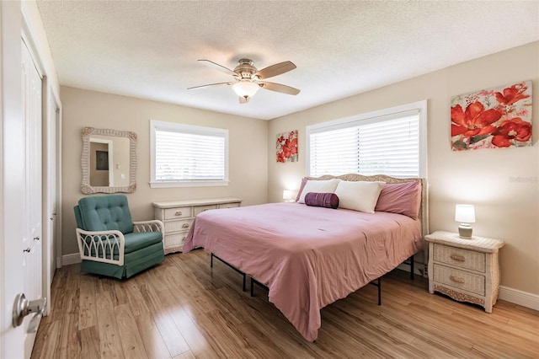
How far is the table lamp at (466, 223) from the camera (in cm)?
252.3
